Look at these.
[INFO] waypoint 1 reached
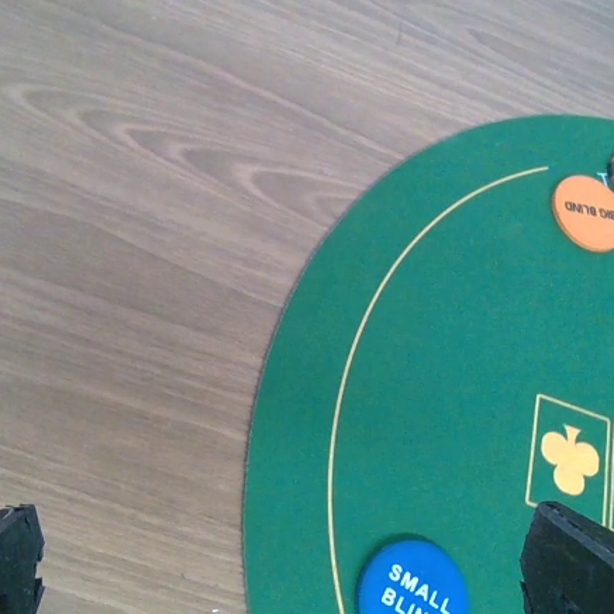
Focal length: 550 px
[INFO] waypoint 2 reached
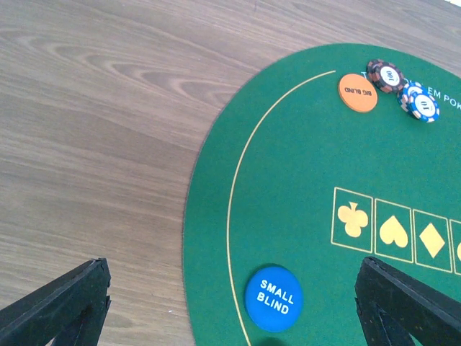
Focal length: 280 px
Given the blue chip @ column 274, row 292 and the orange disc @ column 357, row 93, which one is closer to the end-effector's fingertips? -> The blue chip
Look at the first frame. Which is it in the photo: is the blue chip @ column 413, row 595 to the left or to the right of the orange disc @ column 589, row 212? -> Left
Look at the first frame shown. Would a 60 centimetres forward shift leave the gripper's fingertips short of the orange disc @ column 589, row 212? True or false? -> False
